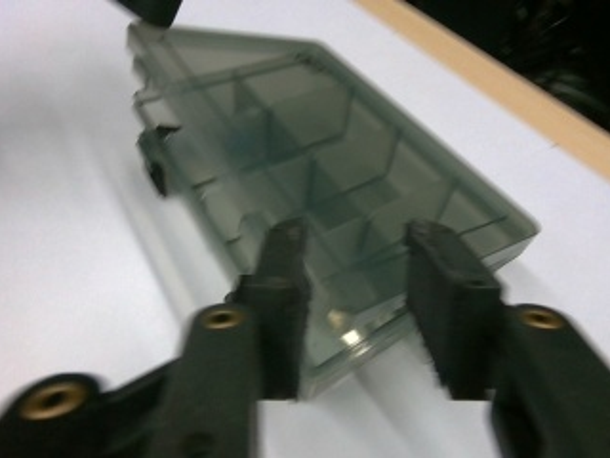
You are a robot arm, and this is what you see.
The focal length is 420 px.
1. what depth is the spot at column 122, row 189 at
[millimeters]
Roughly 253 mm.
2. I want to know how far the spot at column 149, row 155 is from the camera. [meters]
I'd say 0.230 m.
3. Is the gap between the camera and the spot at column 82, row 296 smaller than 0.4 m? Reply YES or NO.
YES.
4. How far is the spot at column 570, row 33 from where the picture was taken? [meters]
The spot at column 570, row 33 sits about 1.667 m away.
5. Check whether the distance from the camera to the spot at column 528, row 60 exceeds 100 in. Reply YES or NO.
NO.
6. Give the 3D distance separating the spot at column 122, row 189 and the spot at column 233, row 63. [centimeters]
They're about 10.6 cm apart.
